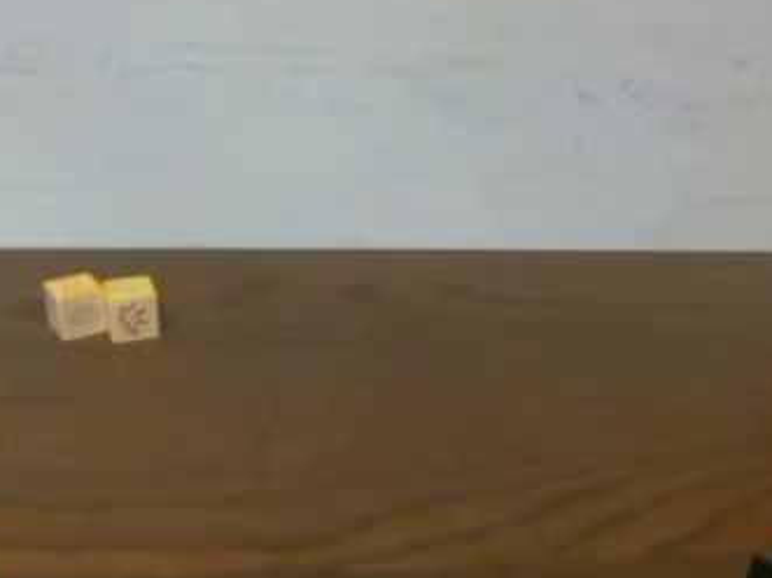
(1) Quick check: width of the ball block at x=71, y=292? Measure in meters. Number only.
Solution: 0.034
(2) What depth would a depth sensor at the camera report for the ball block at x=71, y=292? Measure in meters. Number only.
Solution: 0.460
